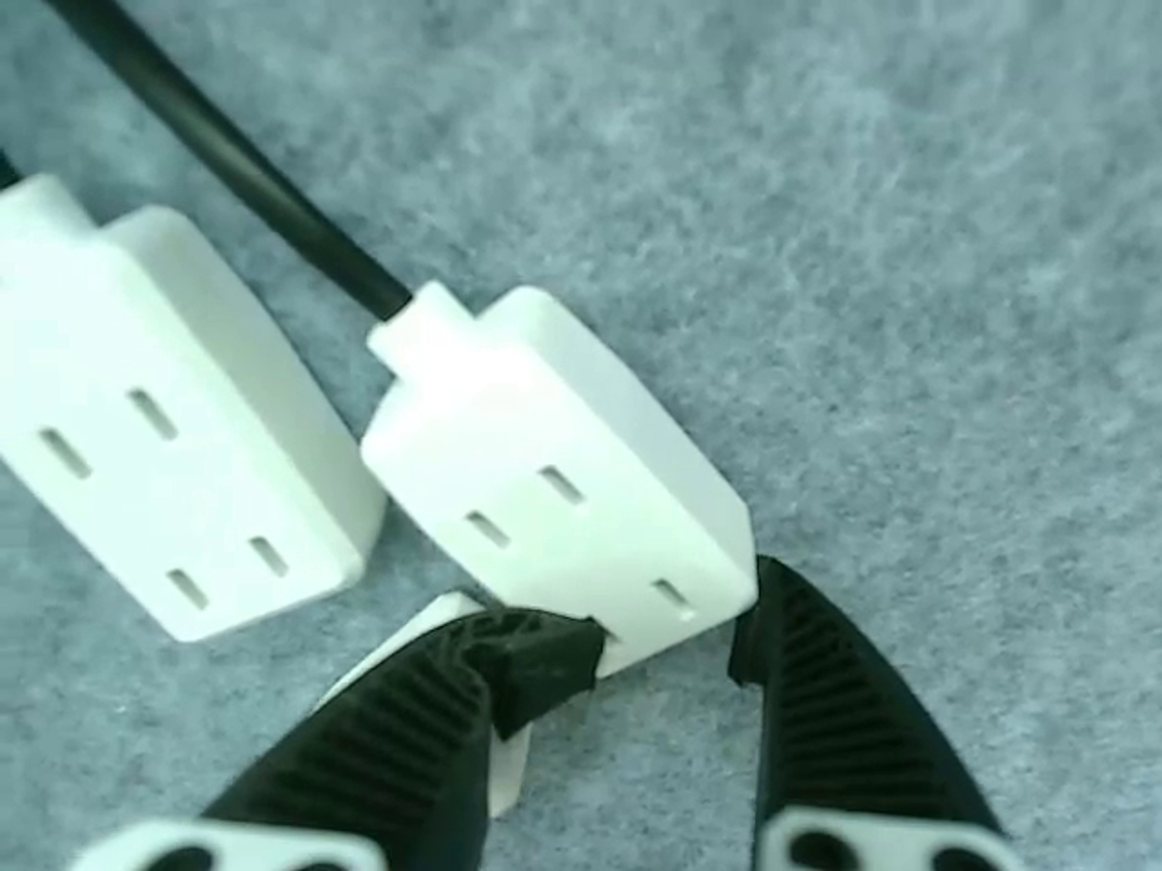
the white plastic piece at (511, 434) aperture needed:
42 mm
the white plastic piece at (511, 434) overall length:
70 mm
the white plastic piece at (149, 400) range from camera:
125 mm
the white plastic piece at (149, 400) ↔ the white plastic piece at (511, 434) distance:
55 mm
